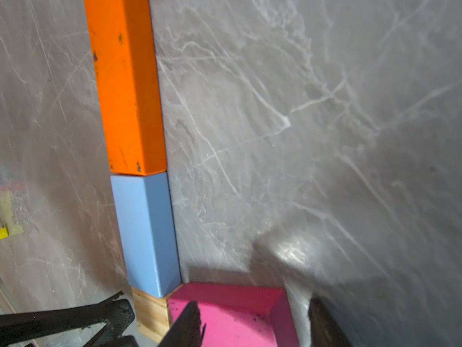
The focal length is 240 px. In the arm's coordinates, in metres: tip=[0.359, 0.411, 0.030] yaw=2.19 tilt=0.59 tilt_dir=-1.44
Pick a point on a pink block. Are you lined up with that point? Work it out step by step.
Pink block: at (238, 324)
Spot straight below the gripper: (257, 314)
Gap right in the image ≈ -0.009 m
Gap up in the image ≈ -0.007 m
Image right, in the arm's axes = (cos(yaw), sin(yaw)) = (cos(2.19), sin(2.19)) = (-0.580, 0.814)
Image up, in the arm's axes = (-sin(yaw), cos(yaw)) = (-0.814, -0.580)
Move = gap right × image right + gap up × image up = -0.009 × (-0.580, 0.814) + (-0.007) × (-0.814, -0.580) = (0.011, -0.003) m
Goal = tip + move = (0.359, 0.411) + (0.011, -0.003) = (0.370, 0.408) m
Distance to move = √(0.011² + (-0.003)²) = 0.011 m
Lined up (within 0.02 m)? 0.011 < 0.02, so yes
